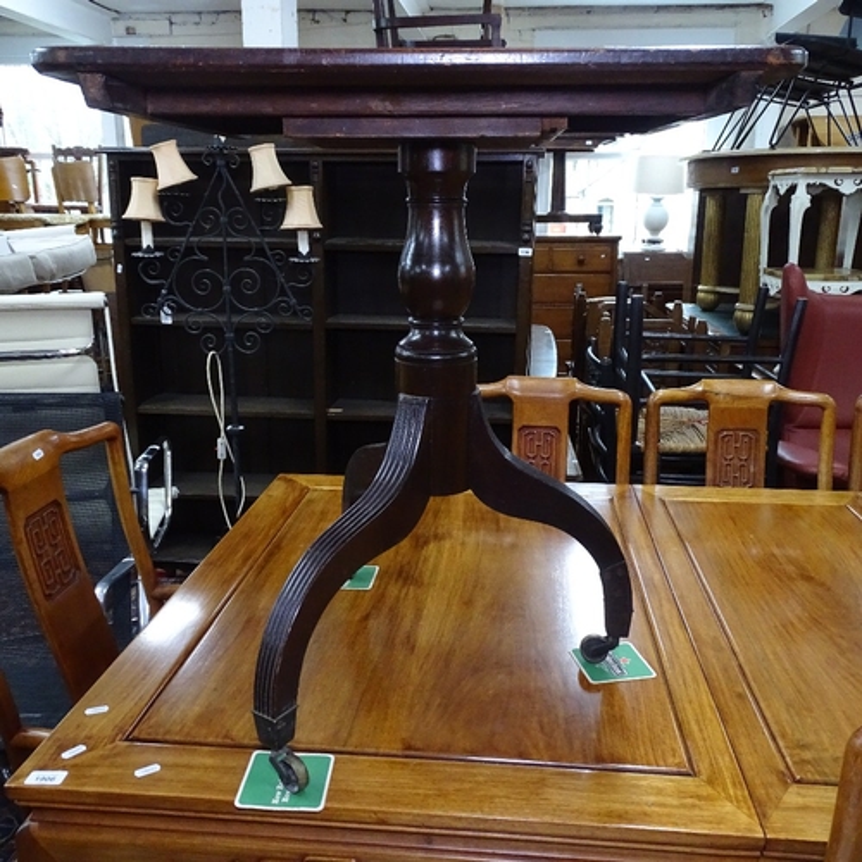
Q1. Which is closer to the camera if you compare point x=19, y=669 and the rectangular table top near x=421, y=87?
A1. the rectangular table top near x=421, y=87

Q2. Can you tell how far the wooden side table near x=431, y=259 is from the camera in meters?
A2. about 1.54 m

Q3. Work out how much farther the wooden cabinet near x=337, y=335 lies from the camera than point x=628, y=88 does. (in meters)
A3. about 1.97 m

